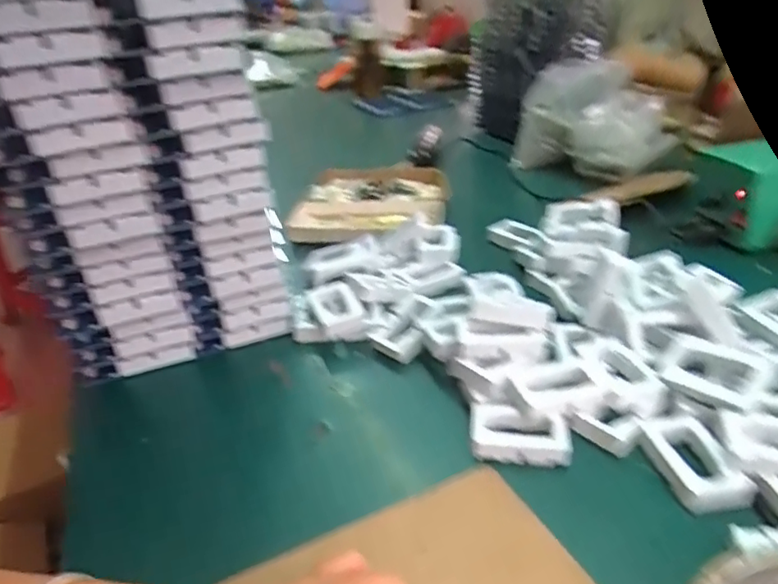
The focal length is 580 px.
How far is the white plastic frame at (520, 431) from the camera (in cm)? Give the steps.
Endpoints: (469, 431), (572, 440)
Physical size: about 7.2 cm
Size in pixels = sqrt((572 - 469)^2 + (440 - 431)^2) = 103 px
Depth = focal length * physical size / size in pixels = 580 * 7.2 / 103 = 40.5 cm
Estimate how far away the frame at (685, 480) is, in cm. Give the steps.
Endpoints: (652, 419), (732, 510)
Physical size: about 7.8 cm
Size in pixels = sqrt((732 - 652)^2 + (510 - 419)^2) = 121 px
Depth = focal length * physical size / size in pixels = 580 * 7.8 / 121 = 37.4 cm
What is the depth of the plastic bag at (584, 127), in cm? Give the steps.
Endpoints: (514, 140), (678, 140)
Physical size: about 24.2 cm
Size in pixels = 678 - 514 = 164 px
Depth = focal length * physical size / size in pixels = 580 * 24.2 / 164 = 85.6 cm
